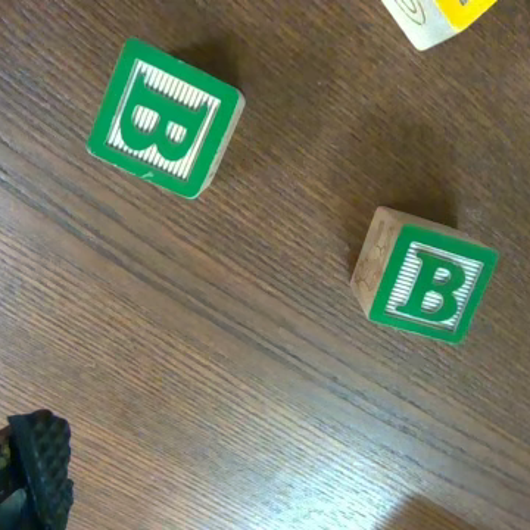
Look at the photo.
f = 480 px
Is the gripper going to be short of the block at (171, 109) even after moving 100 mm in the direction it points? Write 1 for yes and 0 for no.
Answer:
0
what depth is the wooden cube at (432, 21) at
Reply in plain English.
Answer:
The camera sees the wooden cube at (432, 21) at a depth of 126 mm.
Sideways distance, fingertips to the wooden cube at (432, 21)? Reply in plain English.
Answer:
To line the gripper up with the wooden cube at (432, 21), it needs to move 34 mm to the right.
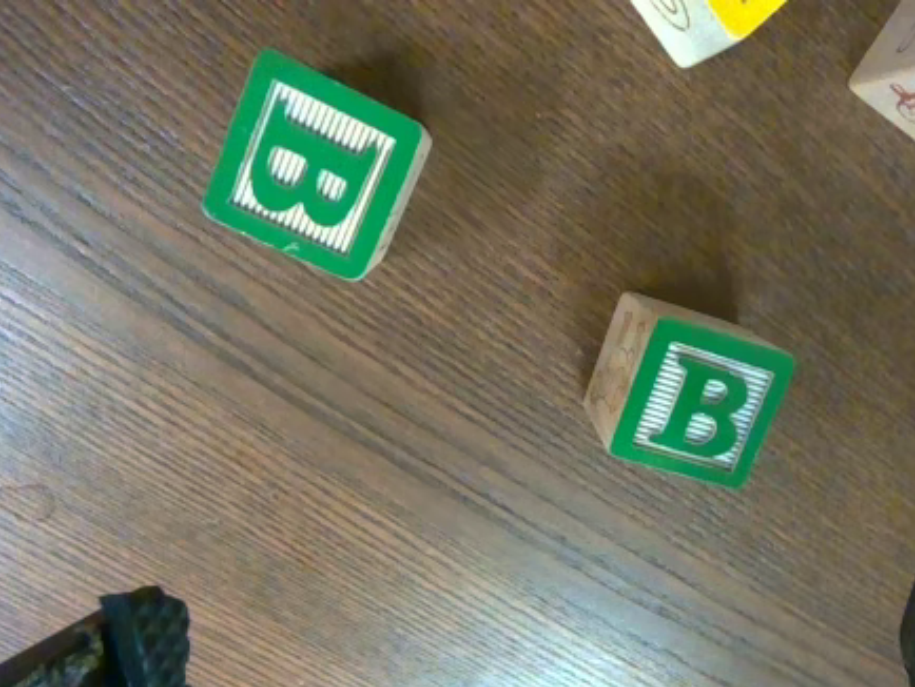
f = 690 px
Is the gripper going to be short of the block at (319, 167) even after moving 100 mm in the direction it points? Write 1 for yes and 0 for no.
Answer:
0
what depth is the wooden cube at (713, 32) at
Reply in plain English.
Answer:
The camera sees the wooden cube at (713, 32) at a depth of 122 mm.
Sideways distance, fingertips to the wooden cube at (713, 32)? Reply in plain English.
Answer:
To line the gripper up with the wooden cube at (713, 32), it needs to move 35 mm to the right.
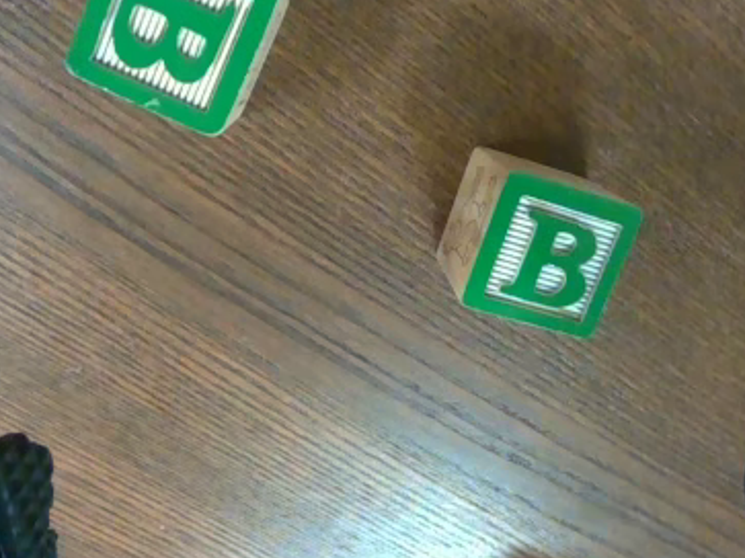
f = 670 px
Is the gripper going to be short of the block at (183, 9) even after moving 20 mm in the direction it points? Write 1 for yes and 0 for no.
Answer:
1
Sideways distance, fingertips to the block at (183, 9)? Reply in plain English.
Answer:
To line the gripper up with the block at (183, 9), it needs to move 34 mm to the left.
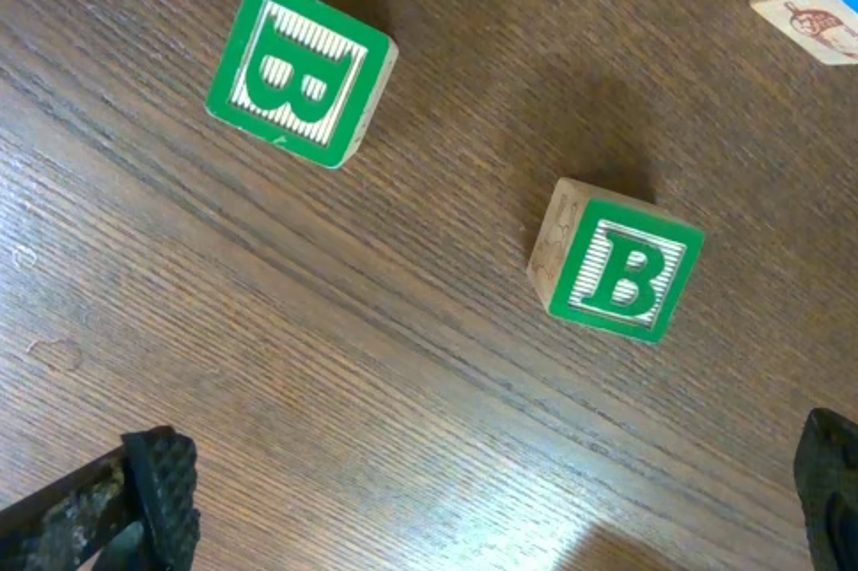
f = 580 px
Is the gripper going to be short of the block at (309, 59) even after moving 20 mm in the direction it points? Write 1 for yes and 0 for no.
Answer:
1
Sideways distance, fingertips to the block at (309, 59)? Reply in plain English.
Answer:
To line the gripper up with the block at (309, 59), it needs to move 34 mm to the left.
